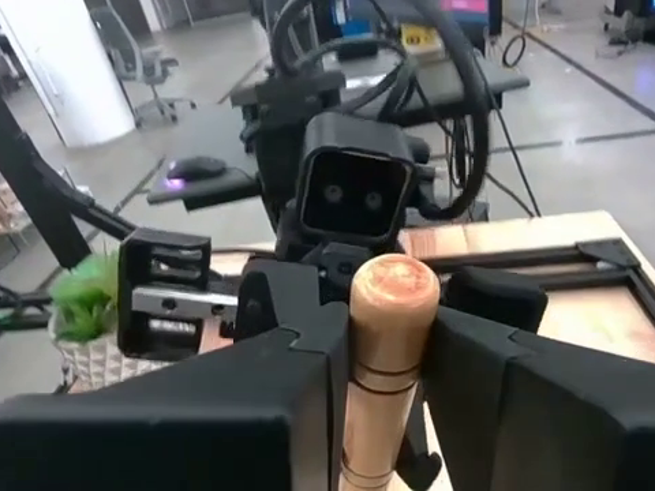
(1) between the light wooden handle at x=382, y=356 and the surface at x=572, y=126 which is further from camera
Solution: The surface at x=572, y=126.
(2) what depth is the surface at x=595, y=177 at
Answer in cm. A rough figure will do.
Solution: About 247 cm.
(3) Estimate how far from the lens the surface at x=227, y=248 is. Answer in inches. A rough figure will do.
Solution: About 30 in.
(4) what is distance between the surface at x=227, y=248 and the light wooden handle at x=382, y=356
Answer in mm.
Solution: About 703 mm.
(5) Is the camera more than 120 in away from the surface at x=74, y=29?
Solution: Yes.
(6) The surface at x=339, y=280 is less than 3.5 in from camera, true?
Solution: No.
